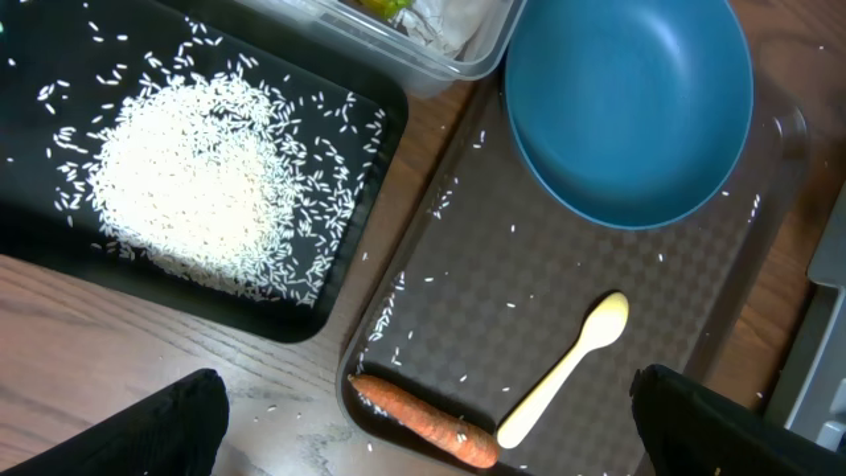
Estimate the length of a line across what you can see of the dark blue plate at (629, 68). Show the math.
Real span ≈ 18.3 cm
Edges: (509, 114), (750, 114)
Span in the image = 750 − 509 = 241 px
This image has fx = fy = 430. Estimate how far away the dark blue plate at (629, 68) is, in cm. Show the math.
Depth = focal length × real span / span in the image = 430 × 18.3 / 241 = 32.7 cm
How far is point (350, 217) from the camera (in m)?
0.318
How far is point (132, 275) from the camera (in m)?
0.287
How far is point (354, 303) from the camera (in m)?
0.323
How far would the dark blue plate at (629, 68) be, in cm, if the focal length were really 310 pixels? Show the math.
Depth = focal length × real span / span in the image = 310 × 18.3 / 241 = 23.5 cm
